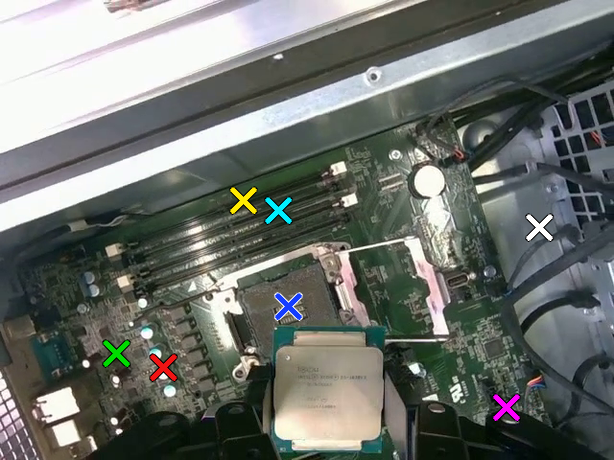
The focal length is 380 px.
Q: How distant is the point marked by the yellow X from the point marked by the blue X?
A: About 76 millimeters.
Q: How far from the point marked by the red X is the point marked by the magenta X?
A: About 238 millimeters.
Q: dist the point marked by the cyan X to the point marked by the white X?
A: About 188 millimeters.
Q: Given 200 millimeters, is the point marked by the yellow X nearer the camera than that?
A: No.
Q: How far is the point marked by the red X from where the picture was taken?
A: About 253 millimeters.
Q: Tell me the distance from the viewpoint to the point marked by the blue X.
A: About 254 millimeters.
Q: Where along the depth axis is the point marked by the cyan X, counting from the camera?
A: About 250 millimeters.
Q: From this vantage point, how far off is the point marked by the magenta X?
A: About 263 millimeters.
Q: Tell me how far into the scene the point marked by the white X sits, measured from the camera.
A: About 271 millimeters.
